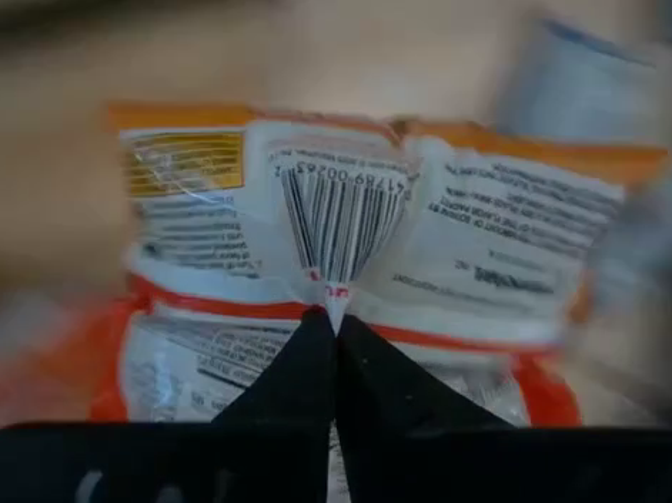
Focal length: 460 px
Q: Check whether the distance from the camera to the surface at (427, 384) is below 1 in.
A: No.
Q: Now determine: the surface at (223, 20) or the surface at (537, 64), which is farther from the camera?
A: The surface at (537, 64), I'd say.
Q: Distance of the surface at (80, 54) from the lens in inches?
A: 10.0 in.
